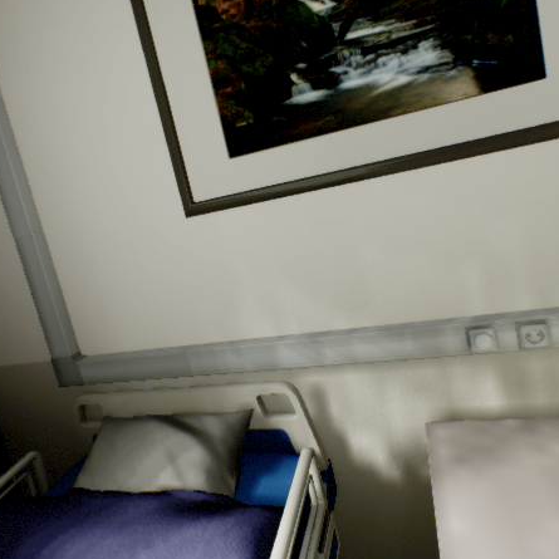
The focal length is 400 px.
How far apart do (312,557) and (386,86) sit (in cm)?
125

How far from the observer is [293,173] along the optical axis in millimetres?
1217

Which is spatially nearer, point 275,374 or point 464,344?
point 464,344

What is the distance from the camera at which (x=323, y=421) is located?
4.77 feet

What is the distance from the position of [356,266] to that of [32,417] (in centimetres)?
160

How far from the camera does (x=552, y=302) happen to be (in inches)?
44.6

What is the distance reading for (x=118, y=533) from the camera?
3.67ft

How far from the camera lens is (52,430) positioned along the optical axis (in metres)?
1.85

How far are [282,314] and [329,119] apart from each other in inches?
25.5

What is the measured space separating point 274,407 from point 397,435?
425 mm

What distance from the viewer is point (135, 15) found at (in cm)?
119

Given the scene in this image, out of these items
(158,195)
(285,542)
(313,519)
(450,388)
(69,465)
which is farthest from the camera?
(69,465)

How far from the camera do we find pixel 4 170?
1.47m

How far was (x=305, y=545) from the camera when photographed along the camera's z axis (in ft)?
3.58

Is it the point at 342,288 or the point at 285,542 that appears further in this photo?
the point at 342,288

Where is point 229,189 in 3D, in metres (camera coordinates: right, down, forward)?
(-0.16, -0.30, 1.29)

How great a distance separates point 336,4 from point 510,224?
783 millimetres

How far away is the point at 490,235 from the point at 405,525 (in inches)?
41.0

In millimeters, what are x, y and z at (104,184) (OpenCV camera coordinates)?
(-629, -350, 1426)

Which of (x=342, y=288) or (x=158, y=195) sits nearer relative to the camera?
(x=342, y=288)

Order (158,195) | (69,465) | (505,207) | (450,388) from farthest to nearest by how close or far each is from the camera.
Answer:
(69,465) → (158,195) → (450,388) → (505,207)

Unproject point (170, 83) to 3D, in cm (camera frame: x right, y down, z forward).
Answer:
(-35, -64, 124)

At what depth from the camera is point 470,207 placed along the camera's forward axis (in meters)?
1.12
